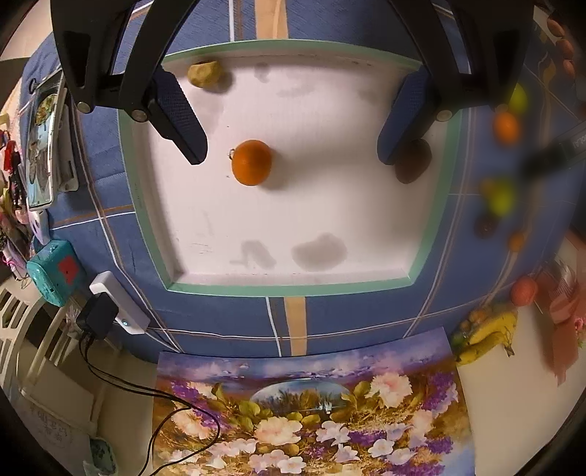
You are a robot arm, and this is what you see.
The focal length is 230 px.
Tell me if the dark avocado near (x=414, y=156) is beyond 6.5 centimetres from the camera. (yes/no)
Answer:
yes
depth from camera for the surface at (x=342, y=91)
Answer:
~15.7 centimetres
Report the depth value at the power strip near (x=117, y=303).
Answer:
~23.8 centimetres
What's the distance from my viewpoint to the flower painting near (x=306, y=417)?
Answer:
~26.0 centimetres
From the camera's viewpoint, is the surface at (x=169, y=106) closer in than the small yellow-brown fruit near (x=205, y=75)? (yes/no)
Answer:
yes
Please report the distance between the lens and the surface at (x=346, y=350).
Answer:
~35.0 centimetres
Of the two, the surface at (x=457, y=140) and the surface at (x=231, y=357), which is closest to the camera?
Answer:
the surface at (x=457, y=140)
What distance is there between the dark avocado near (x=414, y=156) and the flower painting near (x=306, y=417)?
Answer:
~38.7 centimetres
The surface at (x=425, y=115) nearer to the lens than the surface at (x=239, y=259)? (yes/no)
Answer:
yes
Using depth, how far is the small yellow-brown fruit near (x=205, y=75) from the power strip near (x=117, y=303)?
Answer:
~31.5 centimetres
